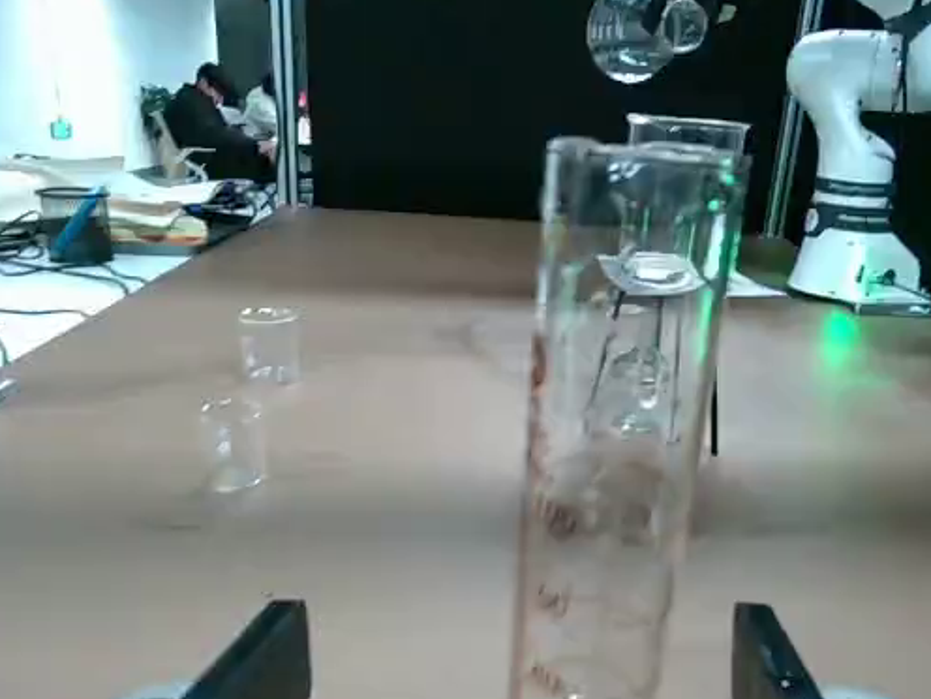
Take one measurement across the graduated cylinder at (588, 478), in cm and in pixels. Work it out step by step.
True size ≈ 3.6 cm
Endpoints: (526, 474), (695, 486)
Size in the image = √((695 − 526)² + (486 − 474)²) = 169 px
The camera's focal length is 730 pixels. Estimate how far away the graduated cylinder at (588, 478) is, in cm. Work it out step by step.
Distance = focal length × true size / size in the image = 730 × 3.6 / 169 = 15.6 cm
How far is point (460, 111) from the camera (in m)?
1.573
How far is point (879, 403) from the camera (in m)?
0.714
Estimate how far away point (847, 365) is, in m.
0.829
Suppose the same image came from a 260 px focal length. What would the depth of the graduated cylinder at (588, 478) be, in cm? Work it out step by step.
Distance = focal length × true size / size in the image = 260 × 3.6 / 169 = 5.5 cm
